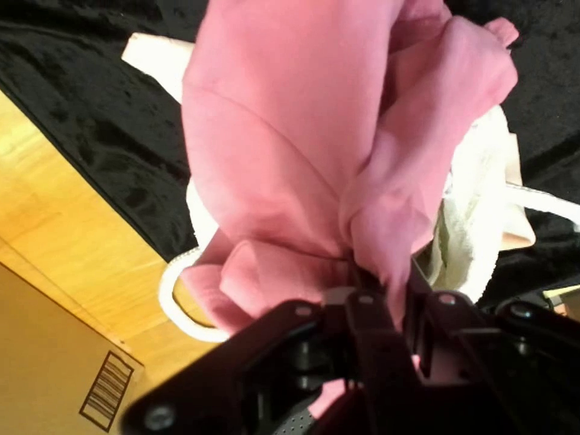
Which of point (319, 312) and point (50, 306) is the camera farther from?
point (50, 306)

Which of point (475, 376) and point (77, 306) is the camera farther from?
point (77, 306)

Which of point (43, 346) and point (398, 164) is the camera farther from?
point (43, 346)

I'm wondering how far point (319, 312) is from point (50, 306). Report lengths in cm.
43.3

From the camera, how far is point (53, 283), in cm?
46.1

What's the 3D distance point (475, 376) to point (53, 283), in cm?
46.4

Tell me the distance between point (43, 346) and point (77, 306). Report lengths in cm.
5.3

